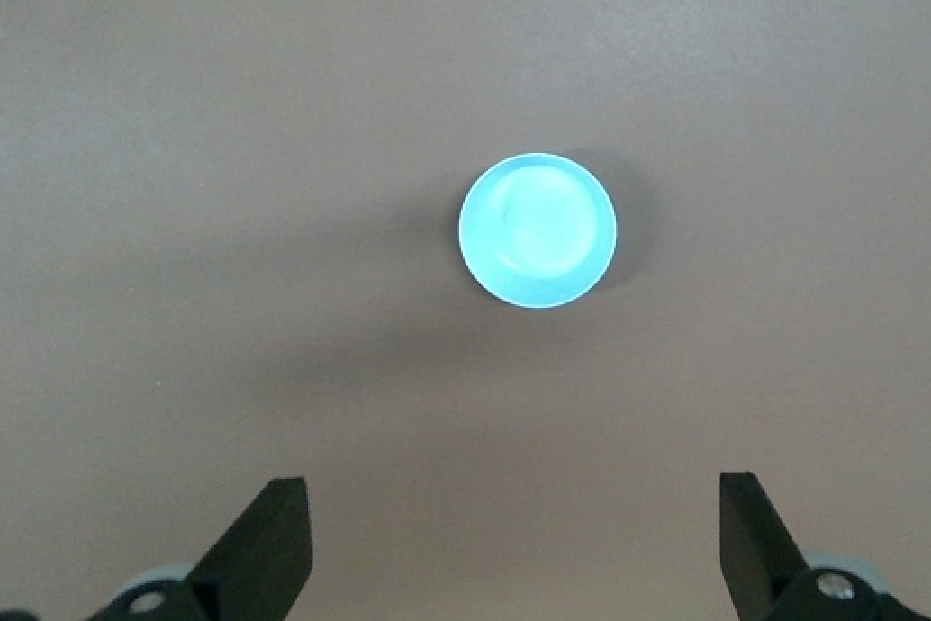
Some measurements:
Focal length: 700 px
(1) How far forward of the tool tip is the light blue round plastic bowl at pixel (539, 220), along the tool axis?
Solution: 41.7 cm
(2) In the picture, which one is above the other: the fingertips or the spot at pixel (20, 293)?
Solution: the spot at pixel (20, 293)
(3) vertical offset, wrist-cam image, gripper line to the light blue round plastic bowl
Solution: up by 2.2 cm
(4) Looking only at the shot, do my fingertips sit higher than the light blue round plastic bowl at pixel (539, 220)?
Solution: no
